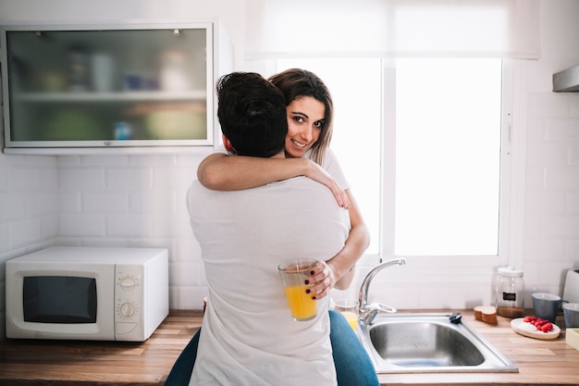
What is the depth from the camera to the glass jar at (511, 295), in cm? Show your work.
Edges: (509, 266), (509, 318)
Real size across the line of sight ≈ 24.0 cm
Size in the image = 318 - 266 = 52 px
Focal length ≈ 420 px
Depth = focal length · real size / size in the image = 420 · 24.0 / 52 = 193.8 cm
